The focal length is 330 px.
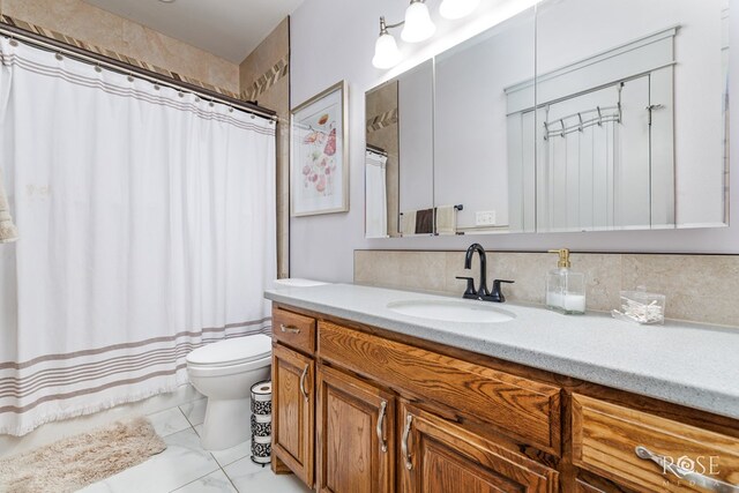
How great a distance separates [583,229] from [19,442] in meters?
2.55

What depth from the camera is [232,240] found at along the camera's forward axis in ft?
7.27

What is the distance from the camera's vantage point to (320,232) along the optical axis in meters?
2.05

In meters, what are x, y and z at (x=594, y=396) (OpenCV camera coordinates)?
(0.39, 0.26, 0.58)

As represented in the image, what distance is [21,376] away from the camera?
4.92 feet

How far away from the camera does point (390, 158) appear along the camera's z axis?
62.9 inches

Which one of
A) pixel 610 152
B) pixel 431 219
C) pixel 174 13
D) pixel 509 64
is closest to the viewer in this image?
pixel 610 152

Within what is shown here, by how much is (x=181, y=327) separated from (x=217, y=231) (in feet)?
2.03

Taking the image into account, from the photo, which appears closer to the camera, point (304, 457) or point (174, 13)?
point (304, 457)

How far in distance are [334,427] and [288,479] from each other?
58cm

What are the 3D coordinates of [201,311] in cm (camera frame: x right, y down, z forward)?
(-105, 40, 207)

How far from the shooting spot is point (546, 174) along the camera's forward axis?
43.7 inches

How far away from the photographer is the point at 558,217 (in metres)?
1.07

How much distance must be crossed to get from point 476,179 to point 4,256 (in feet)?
6.91

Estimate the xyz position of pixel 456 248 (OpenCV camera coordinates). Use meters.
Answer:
(0.36, 0.01, 1.36)

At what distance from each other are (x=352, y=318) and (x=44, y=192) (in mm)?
1665

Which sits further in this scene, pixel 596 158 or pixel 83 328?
pixel 83 328

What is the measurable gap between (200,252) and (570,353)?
2.06m

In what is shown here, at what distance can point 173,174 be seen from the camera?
6.47 feet

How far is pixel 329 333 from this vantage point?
114cm

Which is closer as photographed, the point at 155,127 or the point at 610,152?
the point at 610,152

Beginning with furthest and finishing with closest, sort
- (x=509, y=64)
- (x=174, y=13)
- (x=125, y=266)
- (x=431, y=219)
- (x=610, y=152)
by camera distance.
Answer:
(x=174, y=13) > (x=125, y=266) > (x=431, y=219) > (x=509, y=64) > (x=610, y=152)

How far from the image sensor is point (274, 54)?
2.42 m
